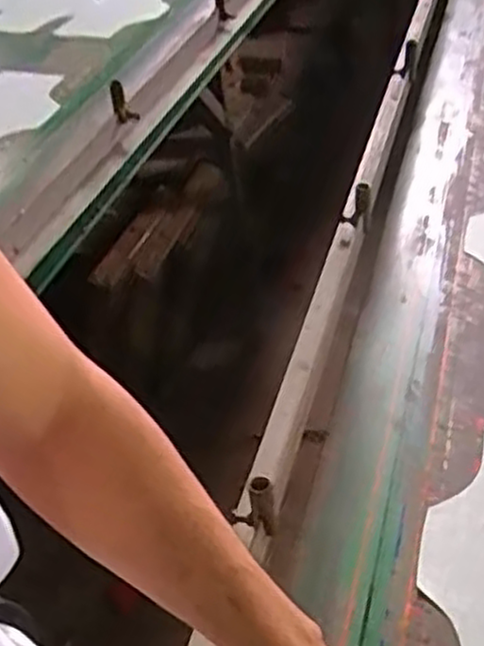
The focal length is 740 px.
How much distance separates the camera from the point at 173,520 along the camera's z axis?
1.458 ft

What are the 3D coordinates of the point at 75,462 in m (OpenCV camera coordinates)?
(-0.096, 0.083, 0.446)

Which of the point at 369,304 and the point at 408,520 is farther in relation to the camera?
the point at 369,304

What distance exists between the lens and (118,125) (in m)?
1.276

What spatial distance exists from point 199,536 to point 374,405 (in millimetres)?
345

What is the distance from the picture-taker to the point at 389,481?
658mm

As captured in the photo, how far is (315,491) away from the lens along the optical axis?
2.218 feet

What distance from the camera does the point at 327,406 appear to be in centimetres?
77.4

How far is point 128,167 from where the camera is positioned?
134.0 centimetres

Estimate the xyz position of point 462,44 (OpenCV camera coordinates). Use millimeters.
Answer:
(422, -506, 1499)

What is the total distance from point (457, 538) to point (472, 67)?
104.6cm

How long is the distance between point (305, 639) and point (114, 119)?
0.984 metres

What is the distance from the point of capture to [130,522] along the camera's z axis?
446 mm

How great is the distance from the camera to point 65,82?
144.8 centimetres

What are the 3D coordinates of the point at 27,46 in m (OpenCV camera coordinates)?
(-0.364, -0.465, 1.556)

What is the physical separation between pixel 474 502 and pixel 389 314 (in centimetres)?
29.5

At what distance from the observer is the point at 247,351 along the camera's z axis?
2.245m

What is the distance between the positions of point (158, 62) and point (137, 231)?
0.387 m

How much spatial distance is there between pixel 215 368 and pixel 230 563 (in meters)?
1.707
